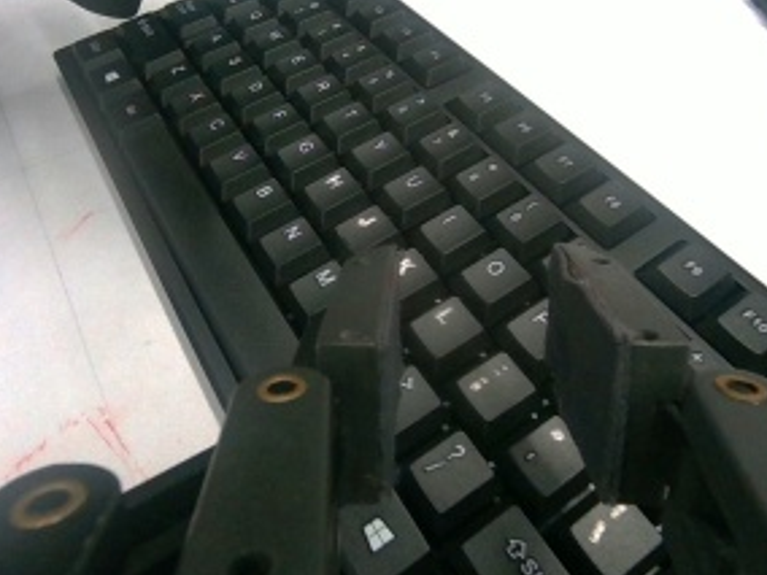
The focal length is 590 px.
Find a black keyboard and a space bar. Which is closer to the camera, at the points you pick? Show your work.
Black keyboard: pixel (311, 133), depth: about 18.6 cm
Space bar: pixel (255, 336), depth: about 14.7 cm
Depths: 14.7 < 18.6
Closer: space bar
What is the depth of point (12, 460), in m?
0.149
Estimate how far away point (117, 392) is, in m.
0.159
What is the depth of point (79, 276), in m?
0.183
